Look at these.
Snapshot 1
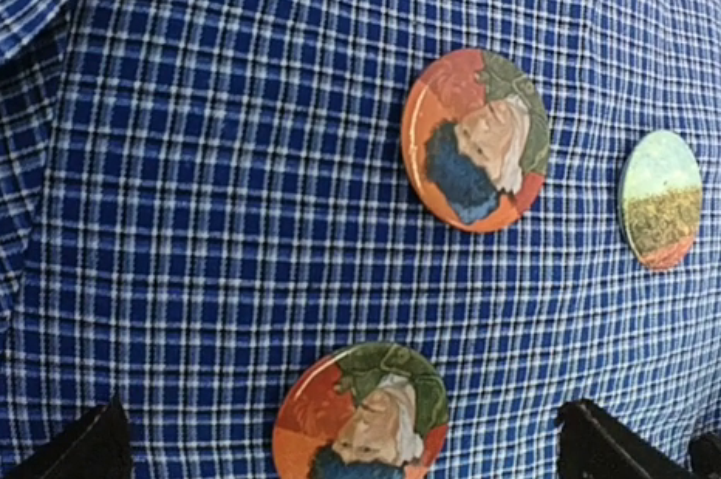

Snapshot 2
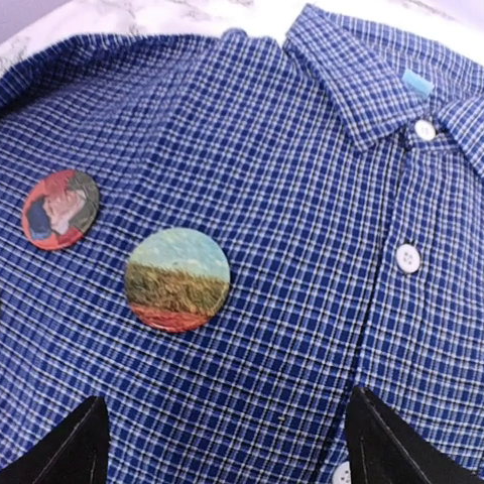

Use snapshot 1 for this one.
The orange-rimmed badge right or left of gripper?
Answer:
right
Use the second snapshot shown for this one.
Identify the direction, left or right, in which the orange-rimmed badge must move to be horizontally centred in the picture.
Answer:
right
